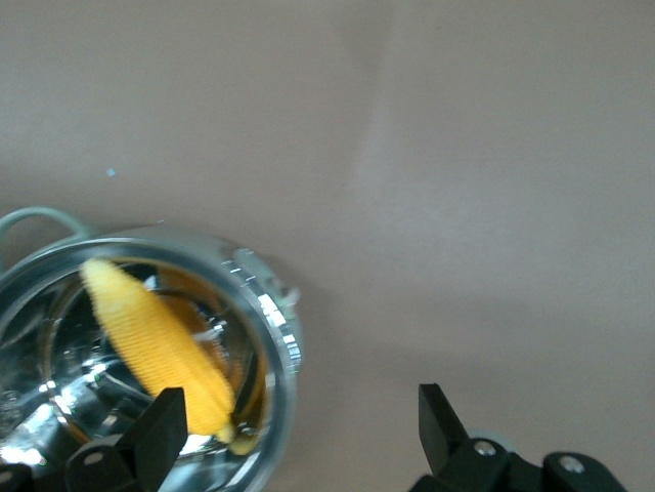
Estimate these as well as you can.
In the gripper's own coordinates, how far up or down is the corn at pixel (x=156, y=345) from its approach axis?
23mm down.
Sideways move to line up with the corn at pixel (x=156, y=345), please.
111mm to the left.
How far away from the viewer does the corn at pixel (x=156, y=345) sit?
279mm.
